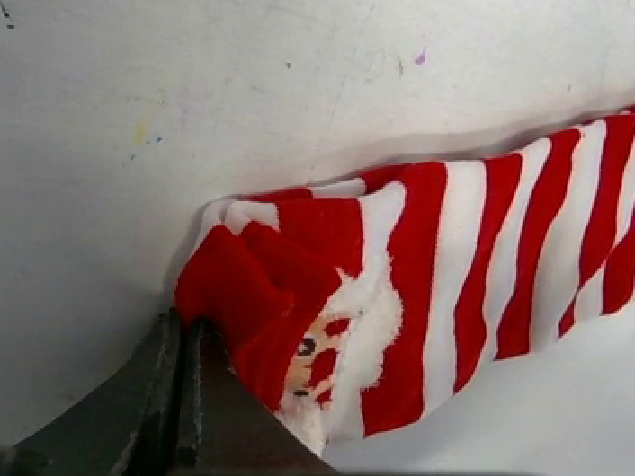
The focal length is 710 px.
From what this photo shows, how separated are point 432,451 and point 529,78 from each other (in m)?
0.140

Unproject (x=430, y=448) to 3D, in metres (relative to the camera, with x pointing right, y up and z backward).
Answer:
(0.041, -0.077, -0.266)

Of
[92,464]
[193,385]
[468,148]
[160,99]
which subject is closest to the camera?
[92,464]

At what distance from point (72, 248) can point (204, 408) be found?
0.050m

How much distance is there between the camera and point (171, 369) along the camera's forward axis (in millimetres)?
110

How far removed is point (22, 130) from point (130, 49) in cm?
2.3

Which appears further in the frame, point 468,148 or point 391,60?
point 468,148

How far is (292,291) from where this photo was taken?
0.137m

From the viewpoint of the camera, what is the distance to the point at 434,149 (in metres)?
0.190

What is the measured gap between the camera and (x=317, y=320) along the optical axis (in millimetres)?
155

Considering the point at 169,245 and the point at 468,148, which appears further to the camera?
the point at 468,148

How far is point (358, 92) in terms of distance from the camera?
0.161 metres

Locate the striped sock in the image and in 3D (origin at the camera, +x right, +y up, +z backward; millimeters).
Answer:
[488,282], at (49, -13, -213)

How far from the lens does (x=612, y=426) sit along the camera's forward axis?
16.43 inches

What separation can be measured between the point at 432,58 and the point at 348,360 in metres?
0.076

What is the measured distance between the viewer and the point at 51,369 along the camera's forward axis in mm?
133

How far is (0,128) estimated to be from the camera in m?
0.107

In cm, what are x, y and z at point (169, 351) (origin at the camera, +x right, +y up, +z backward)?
(-2.5, -1.9, -11.8)
